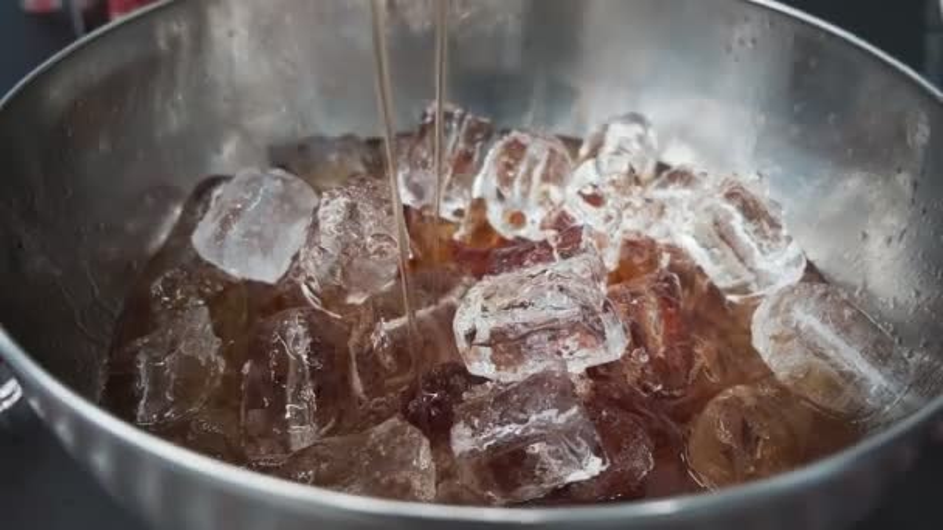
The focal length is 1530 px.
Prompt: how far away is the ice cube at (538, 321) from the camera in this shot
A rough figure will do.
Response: 317mm

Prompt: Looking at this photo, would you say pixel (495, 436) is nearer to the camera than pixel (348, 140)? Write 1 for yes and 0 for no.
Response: 1

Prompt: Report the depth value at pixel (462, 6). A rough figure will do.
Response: 385mm

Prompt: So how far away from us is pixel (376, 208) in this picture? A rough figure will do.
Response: 348mm

